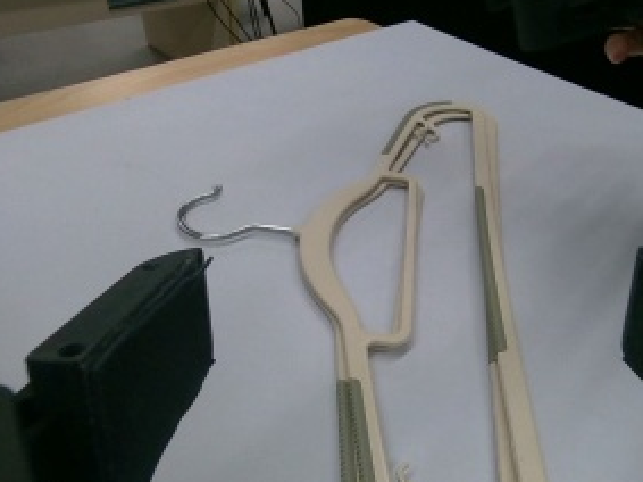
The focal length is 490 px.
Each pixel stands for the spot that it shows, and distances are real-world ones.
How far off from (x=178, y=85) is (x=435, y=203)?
10.65 inches

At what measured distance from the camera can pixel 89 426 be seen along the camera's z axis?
0.213 feet

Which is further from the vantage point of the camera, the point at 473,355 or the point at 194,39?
the point at 194,39

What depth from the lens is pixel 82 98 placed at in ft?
1.594

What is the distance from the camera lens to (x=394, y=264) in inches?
11.84

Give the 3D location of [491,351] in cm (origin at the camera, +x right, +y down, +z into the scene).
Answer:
(8.9, 5.8, 25.0)

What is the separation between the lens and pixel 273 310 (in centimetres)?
27.2

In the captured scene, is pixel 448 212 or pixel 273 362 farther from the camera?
pixel 448 212

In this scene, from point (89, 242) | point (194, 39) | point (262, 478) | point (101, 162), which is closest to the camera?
point (262, 478)

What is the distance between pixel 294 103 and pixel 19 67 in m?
1.820

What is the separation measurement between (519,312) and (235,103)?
0.307 metres

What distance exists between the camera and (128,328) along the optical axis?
72 millimetres

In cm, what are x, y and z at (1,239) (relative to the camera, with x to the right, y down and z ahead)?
(-18.8, -0.1, 30.7)

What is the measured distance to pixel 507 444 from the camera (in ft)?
0.701

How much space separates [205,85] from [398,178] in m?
0.222

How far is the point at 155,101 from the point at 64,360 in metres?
0.421

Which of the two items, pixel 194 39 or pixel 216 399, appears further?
pixel 194 39

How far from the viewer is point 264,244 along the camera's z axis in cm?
31.2

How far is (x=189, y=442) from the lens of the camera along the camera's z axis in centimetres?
21.5

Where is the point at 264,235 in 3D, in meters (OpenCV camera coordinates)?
(-0.035, -0.004, 0.318)

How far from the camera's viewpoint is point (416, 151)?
0.404 metres

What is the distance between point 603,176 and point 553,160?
0.136ft

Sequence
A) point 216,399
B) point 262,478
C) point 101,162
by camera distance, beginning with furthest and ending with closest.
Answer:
1. point 101,162
2. point 216,399
3. point 262,478
